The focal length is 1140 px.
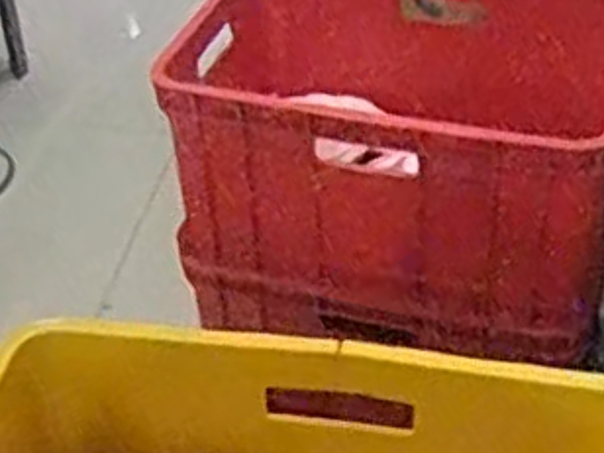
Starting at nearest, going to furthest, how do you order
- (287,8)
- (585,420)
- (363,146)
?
(585,420) < (363,146) < (287,8)

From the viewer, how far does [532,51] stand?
1.515 meters

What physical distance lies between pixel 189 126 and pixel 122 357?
50.1 centimetres

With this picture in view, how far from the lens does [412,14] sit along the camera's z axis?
1.506 meters

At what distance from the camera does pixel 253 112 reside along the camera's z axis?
4.299ft

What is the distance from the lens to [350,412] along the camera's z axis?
34.68 inches

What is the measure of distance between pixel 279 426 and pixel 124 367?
0.131 metres

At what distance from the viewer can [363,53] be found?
1525mm

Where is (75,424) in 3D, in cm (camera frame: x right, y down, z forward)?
(-18.3, 16.0, 90.9)

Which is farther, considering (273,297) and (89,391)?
(273,297)

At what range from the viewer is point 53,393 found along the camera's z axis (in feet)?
2.935

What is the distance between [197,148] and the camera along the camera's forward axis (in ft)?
4.441

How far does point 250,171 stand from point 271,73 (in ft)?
0.700

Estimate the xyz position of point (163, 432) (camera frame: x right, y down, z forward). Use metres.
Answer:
(-0.112, 0.166, 0.907)

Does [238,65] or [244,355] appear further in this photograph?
[238,65]

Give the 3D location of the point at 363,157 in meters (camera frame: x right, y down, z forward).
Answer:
(0.070, -0.077, 1.297)

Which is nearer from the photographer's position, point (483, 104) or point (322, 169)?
point (322, 169)

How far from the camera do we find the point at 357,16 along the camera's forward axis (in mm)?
1501

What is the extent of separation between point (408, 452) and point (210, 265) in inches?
22.85

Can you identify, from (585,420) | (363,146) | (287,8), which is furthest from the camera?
(287,8)

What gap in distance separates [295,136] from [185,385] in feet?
1.605

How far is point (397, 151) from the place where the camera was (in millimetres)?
1279

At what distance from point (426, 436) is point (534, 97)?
784 millimetres
